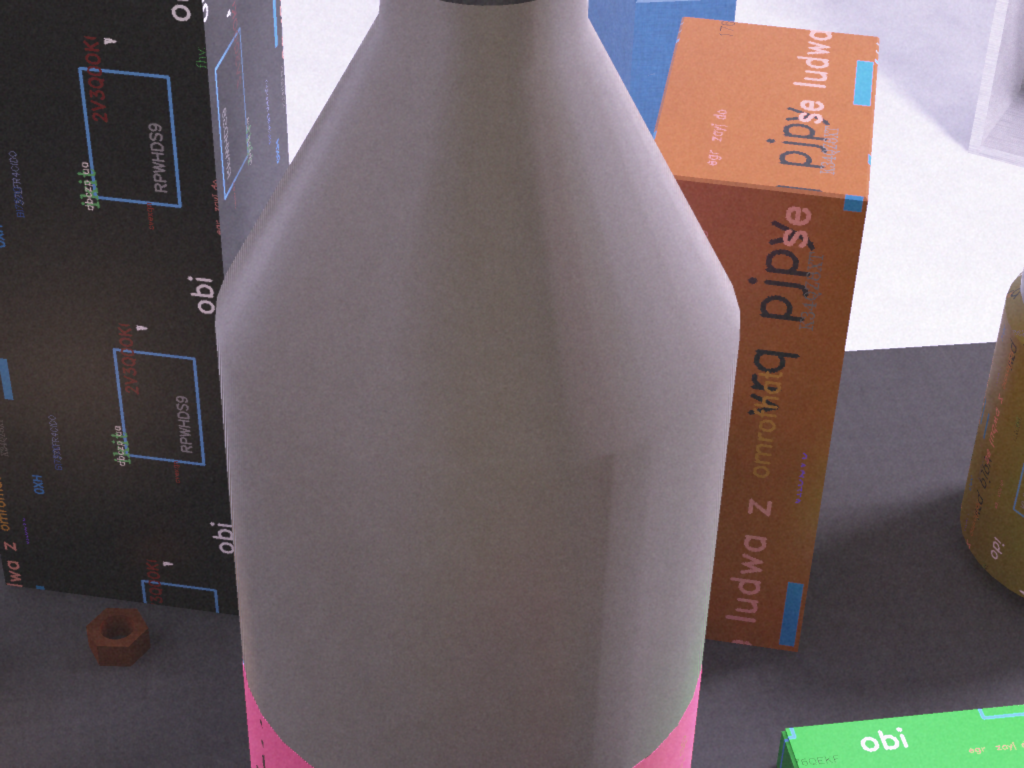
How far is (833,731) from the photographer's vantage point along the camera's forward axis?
550 millimetres

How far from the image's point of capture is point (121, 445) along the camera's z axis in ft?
1.860

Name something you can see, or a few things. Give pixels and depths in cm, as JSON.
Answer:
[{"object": "nut", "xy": [114, 627], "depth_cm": 59.2}]

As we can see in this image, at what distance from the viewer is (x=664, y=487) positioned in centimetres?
31.5

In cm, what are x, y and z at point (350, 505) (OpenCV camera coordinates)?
(-2.5, 1.9, 30.7)

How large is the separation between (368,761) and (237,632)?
0.262m

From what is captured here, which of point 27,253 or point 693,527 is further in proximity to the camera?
point 27,253

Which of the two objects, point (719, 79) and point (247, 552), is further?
point (719, 79)

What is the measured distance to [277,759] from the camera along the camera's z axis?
362 millimetres

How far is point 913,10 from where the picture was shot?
275.8 centimetres

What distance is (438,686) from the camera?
1.068ft

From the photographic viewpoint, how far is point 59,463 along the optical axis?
1.886ft

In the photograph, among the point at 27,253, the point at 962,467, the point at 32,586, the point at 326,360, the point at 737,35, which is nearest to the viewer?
the point at 326,360

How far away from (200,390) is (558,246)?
0.273 meters

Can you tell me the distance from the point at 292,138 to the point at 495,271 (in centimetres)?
218.3

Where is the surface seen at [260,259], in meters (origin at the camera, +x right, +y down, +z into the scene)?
(-0.040, -0.020, 0.315)

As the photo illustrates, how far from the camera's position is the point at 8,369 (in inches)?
21.90

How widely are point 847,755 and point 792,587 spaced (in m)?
0.057
